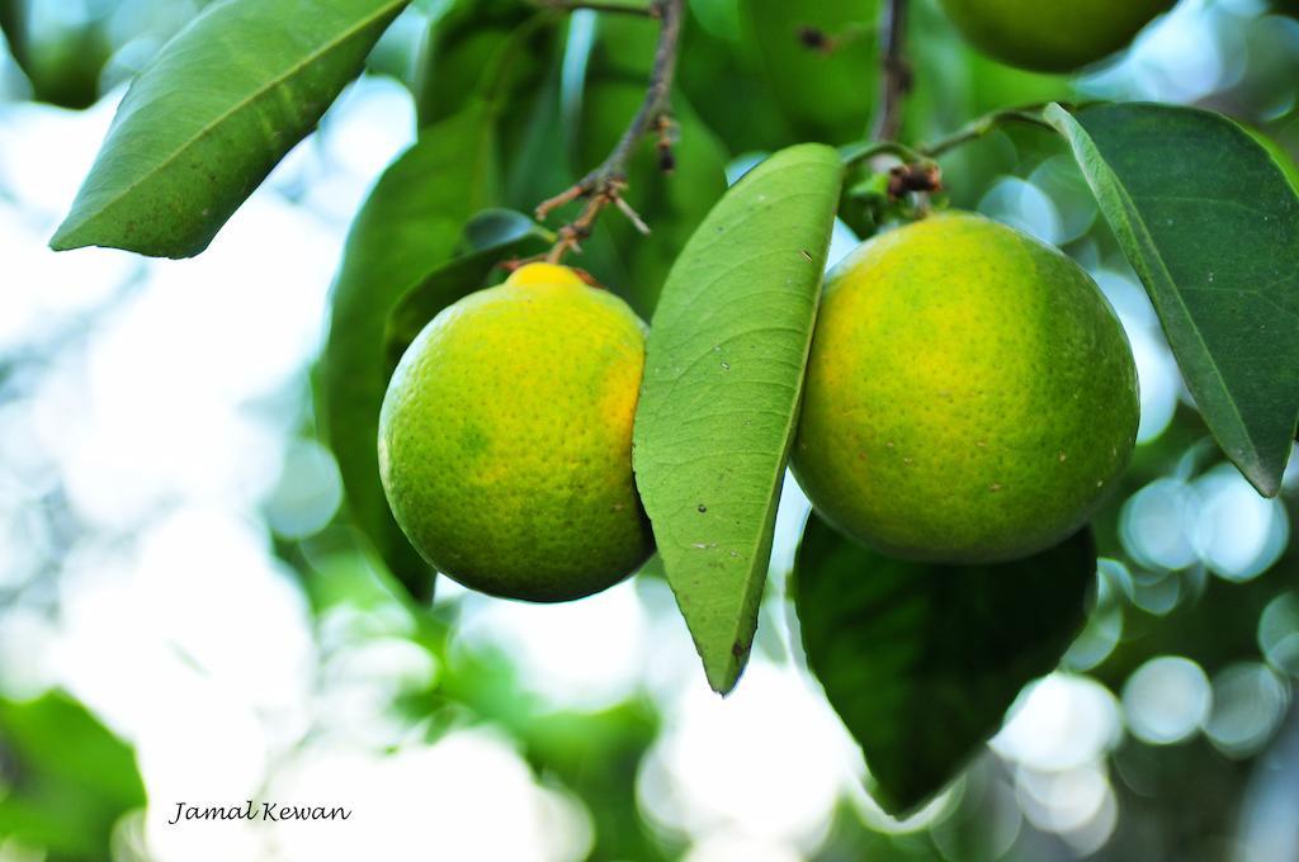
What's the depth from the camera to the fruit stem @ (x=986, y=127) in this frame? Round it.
around 38 centimetres
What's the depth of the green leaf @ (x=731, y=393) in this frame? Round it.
around 32 centimetres
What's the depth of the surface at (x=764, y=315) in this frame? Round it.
around 33 centimetres
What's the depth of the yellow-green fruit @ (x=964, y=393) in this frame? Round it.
around 33 centimetres
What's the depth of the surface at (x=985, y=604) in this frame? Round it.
around 41 centimetres
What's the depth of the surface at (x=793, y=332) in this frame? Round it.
around 33 centimetres
